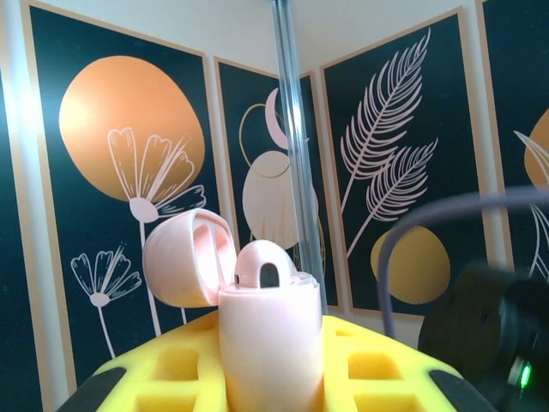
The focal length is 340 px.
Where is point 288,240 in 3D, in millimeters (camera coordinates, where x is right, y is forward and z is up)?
(41, 879, -85)

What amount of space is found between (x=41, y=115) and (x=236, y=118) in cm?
39.2

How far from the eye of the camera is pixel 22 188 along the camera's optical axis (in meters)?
0.464

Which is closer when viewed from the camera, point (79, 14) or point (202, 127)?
point (79, 14)

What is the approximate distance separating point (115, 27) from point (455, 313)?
2.166ft

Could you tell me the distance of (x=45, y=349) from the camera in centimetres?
46.7

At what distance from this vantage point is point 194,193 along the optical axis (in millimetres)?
677

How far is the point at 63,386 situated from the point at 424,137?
2.535ft

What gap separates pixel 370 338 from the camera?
0.075m

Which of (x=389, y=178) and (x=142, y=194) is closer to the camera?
(x=142, y=194)

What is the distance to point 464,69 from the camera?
2.130 feet

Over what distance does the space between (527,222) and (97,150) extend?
2.481 ft

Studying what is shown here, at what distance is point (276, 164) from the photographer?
869 millimetres

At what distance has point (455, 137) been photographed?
67.1 cm

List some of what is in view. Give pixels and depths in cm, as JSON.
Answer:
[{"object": "pink charging case", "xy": [270, 336], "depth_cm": 5.8}]

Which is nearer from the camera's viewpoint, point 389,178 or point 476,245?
point 476,245

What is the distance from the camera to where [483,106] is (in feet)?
2.083

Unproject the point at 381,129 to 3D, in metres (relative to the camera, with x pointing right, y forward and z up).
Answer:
(0.247, 0.770, 0.179)
